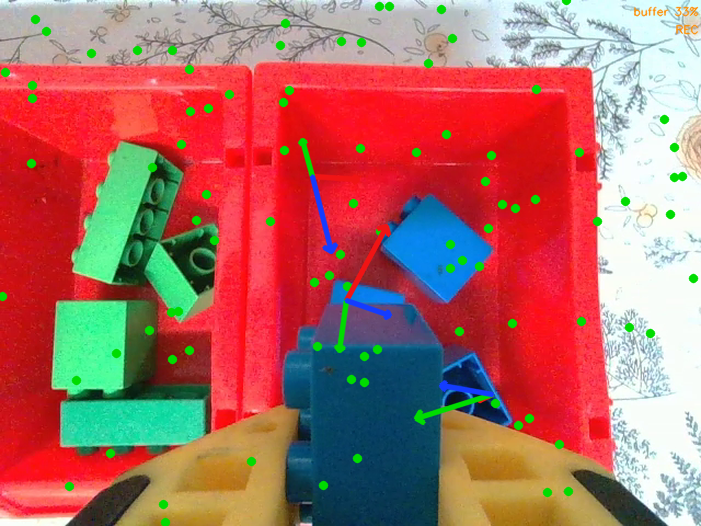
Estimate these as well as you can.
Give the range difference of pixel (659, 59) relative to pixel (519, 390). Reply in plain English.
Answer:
Relative to pixel (519, 390), pixel (659, 59) is further back by 4.0 cm.
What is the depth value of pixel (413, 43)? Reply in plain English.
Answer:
From the lens, pixel (413, 43) is about 23.3 cm away.
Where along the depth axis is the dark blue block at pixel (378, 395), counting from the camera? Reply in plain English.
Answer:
In camera coordinates, the dark blue block at pixel (378, 395) has a depth of 6.2 cm.
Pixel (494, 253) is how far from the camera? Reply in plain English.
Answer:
Measured from the camera, pixel (494, 253) is 21.8 cm away.
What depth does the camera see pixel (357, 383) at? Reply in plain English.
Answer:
Looking through the camera, pixel (357, 383) is about 6.2 cm away.
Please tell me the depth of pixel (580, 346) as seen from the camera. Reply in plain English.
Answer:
The camera is separated from pixel (580, 346) by 14.0 cm.
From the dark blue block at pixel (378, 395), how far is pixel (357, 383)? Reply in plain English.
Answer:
The Euclidean distance from the dark blue block at pixel (378, 395) to pixel (357, 383) measures 0.3 cm.
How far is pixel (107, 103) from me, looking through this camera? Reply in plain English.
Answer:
Seen from the camera, pixel (107, 103) lies at a depth of 16.1 cm.
